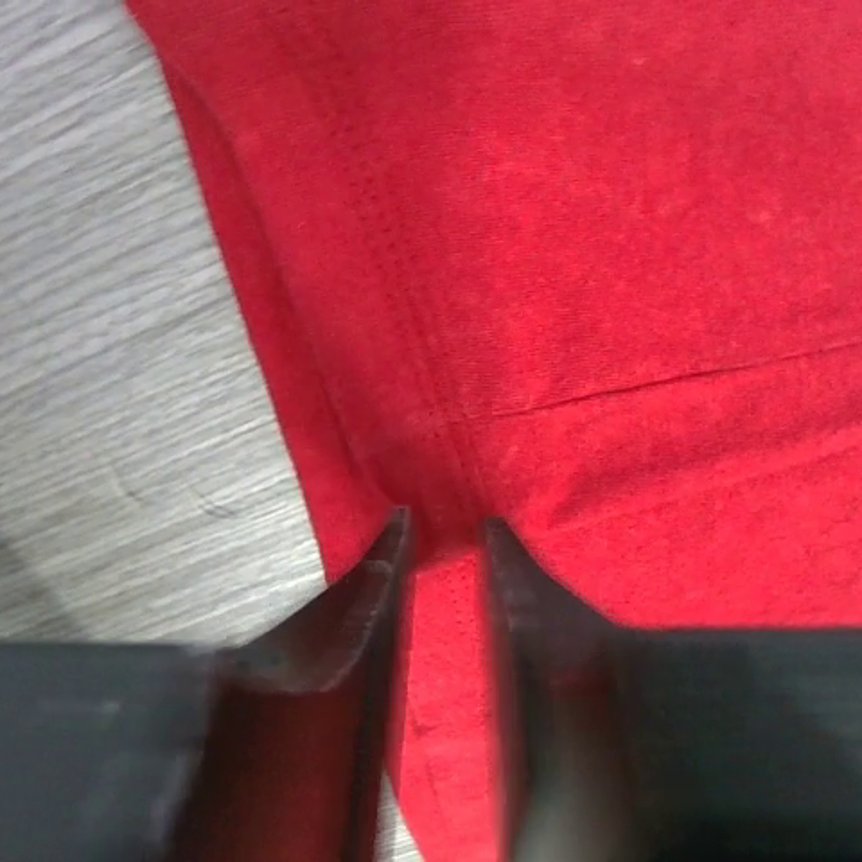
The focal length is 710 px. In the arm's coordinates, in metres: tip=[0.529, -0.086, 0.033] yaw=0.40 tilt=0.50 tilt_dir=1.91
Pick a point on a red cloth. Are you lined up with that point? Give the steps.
Red cloth: pixel (661, 282)
Where the gripper would land: (447, 497)
Gap right in the picture ≈ 0.043 m
Gap up in the picture ≈ 0.048 m
Picture right, in the arm's axes = (cos(yaw), sin(yaw)) = (cos(0.40), sin(0.40)) = (0.921, 0.389)
Picture up, in the arm's axes = (-sin(yaw), cos(yaw)) = (-0.389, 0.921)
Move = gap right × picture right + gap up × picture up = 0.043 × (0.921, 0.389) + 0.048 × (-0.389, 0.921) = (0.021, 0.061) m
Goal = tip + move = (0.529, -0.086) + (0.021, 0.061) = (0.550, -0.025) m
Distance to move = √(0.021² + 0.061²) = 0.065 m
Lined up (within 0.02 m)? 0.065 ≥ 0.02, so no
